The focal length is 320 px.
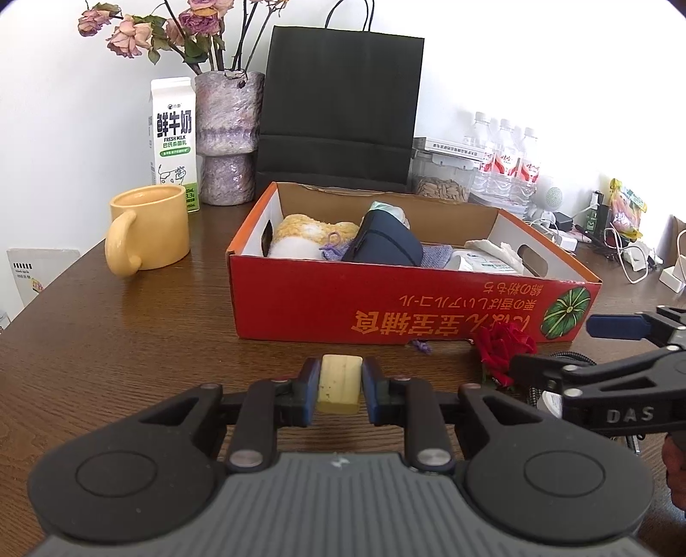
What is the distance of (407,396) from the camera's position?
0.091 metres

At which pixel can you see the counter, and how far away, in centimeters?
[107,343], 20.7 centimeters

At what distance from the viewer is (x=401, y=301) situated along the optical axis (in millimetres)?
221

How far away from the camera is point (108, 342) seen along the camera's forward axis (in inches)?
8.21

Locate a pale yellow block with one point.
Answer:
[339, 384]

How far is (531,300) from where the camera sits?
0.230 meters

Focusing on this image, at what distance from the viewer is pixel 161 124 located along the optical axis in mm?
391

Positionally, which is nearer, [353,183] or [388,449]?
[388,449]

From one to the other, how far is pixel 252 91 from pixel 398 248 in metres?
0.391

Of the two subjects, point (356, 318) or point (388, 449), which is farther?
point (356, 318)

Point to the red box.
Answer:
(386,309)

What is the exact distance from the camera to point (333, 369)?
0.136 metres

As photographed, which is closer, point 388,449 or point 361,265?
point 388,449

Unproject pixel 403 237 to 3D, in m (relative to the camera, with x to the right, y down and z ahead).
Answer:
(0.059, -0.047, 0.303)

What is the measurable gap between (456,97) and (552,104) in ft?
0.842

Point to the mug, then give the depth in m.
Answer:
[148,232], 0.291 m

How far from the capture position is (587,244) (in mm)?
624

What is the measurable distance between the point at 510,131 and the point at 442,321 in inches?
21.61

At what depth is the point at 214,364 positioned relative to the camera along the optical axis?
0.209 metres

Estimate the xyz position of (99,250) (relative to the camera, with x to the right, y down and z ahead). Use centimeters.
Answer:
(-33.0, -4.8, 34.3)

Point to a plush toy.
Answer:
(309,236)

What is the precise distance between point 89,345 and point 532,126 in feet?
2.760
